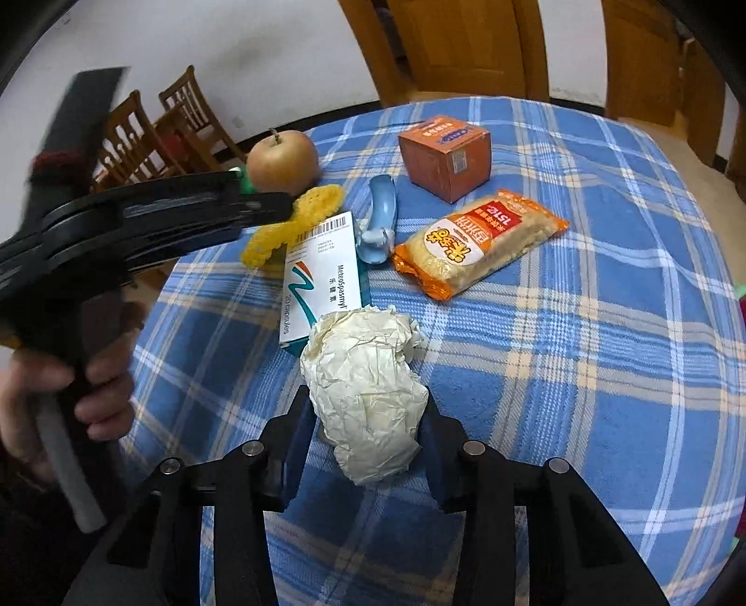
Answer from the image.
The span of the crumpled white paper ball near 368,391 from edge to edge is 40 millimeters.
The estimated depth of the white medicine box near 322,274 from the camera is 162 millimeters.
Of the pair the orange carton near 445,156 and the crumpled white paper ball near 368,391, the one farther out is the orange carton.
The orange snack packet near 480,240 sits 137 millimeters from the camera.
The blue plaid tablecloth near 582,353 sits 112 millimeters from the camera.
